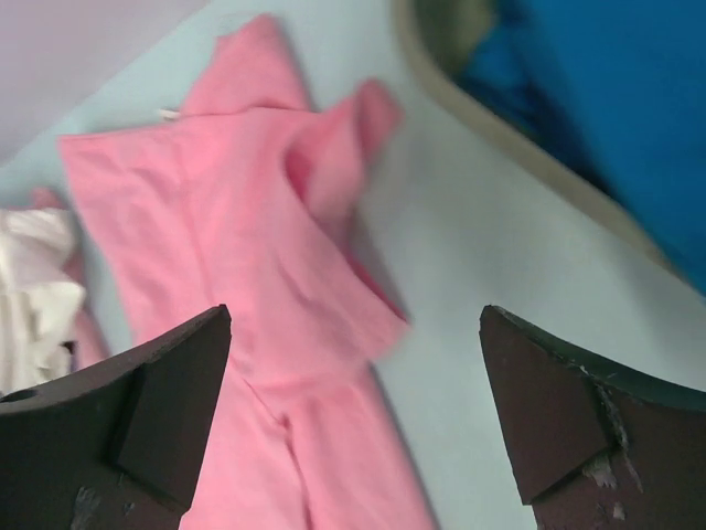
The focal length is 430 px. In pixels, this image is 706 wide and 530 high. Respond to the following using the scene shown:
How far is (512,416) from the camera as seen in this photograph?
0.393 ft

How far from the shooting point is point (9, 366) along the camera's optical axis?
321 mm

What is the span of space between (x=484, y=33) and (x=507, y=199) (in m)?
0.073

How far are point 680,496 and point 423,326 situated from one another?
6.52 inches

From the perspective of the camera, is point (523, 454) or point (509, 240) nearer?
point (523, 454)

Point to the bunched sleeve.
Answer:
[342,144]

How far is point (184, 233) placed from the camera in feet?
0.933

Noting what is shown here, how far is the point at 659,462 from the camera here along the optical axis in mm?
62

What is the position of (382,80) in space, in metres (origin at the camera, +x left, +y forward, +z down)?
(-0.013, 0.231, -0.101)

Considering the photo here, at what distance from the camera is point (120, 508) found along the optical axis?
8.2 centimetres

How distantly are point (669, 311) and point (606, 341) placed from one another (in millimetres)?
27

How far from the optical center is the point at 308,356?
0.241 metres

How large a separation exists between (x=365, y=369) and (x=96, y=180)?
23.8 centimetres

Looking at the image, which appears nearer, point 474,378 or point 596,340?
point 596,340

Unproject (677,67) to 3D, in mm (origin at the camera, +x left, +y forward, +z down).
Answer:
(-90, 120, -56)

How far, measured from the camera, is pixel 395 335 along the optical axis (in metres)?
0.226

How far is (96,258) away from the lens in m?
0.338

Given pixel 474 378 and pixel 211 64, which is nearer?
pixel 474 378
